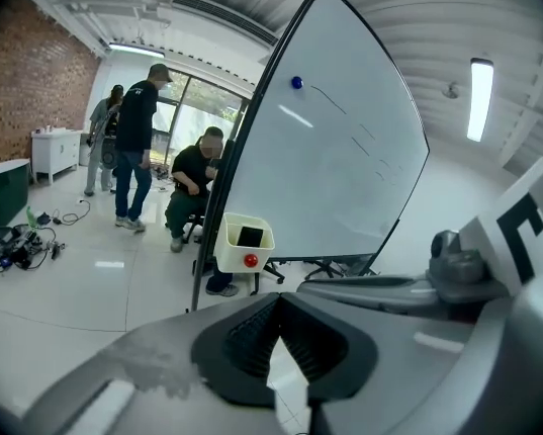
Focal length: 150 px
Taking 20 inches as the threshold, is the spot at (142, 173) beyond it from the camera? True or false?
true

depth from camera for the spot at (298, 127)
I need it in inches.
It's roughly 13 inches from the lens.

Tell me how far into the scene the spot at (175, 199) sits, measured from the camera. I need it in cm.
Roughly 121 centimeters from the viewpoint.

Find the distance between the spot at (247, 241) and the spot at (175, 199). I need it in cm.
Approximately 120 centimeters.

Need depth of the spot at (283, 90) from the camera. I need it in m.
Approximately 0.27 meters.

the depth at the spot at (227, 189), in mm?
Estimated at 335 millimeters.

